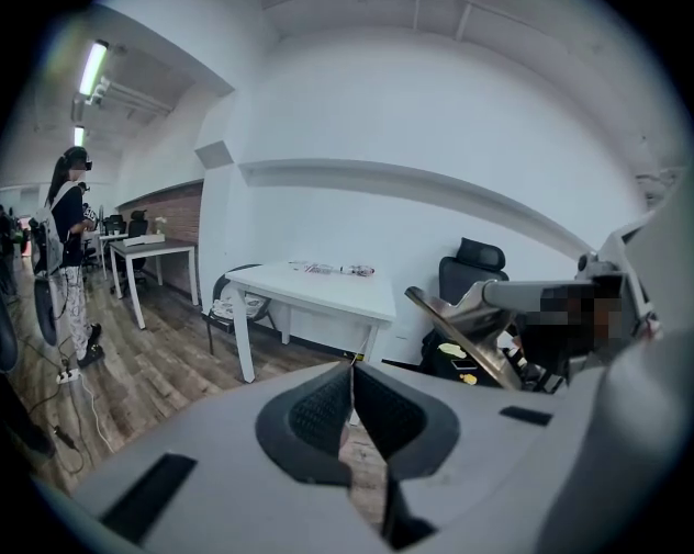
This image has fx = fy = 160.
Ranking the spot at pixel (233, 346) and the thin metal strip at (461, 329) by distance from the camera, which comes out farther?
spot at pixel (233, 346)
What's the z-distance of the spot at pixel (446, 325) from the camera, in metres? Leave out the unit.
0.169
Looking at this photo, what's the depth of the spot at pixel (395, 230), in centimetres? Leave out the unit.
108.1
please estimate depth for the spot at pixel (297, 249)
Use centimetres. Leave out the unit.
125.2
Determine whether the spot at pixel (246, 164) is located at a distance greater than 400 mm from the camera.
Yes.
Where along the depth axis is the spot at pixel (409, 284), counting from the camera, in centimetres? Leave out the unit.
113.8
